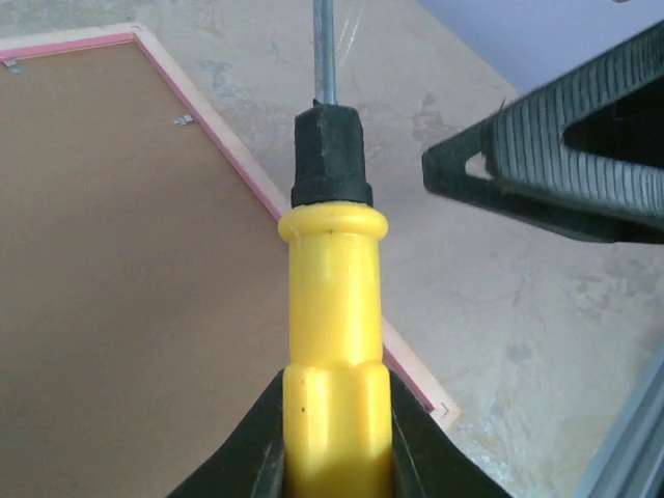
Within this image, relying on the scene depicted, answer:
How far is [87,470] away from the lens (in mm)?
204

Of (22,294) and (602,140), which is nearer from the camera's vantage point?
(602,140)

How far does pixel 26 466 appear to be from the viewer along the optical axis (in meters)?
0.197

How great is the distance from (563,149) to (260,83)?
376mm

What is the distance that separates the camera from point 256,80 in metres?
0.411

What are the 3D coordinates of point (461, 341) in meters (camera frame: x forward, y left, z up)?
(0.318, -0.101, -0.072)

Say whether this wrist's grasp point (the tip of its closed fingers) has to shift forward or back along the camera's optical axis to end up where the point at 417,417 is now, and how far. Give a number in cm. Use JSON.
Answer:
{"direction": "back", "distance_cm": 3.0}

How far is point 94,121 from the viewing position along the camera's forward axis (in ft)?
1.028

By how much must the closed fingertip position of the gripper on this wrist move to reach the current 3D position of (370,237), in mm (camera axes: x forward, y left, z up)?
(-25, -5, 36)

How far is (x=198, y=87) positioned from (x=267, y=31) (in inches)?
5.34

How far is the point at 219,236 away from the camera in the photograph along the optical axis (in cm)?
29.4

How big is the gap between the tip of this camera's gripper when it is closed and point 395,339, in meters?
0.197

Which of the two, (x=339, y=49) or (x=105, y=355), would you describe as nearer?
(x=105, y=355)

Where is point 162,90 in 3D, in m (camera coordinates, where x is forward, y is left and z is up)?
(0.352, 0.150, 0.139)

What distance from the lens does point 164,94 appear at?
350mm

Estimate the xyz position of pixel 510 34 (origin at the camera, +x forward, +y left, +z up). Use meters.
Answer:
(0.598, -0.265, 0.321)

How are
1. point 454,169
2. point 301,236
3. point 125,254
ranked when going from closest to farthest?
point 301,236, point 454,169, point 125,254

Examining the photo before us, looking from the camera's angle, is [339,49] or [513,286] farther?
[339,49]

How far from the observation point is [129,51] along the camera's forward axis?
367 mm

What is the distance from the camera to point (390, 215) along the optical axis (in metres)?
0.367

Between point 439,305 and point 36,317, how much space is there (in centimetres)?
27.6

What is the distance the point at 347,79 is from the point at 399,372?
0.332m

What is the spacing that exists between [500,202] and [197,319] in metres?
0.196

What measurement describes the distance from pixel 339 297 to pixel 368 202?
18 mm

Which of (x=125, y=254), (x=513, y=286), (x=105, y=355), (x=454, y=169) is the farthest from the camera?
(x=513, y=286)

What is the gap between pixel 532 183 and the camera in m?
0.089

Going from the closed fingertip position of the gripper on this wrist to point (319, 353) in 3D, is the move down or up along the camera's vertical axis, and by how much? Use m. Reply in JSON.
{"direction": "up", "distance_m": 0.018}
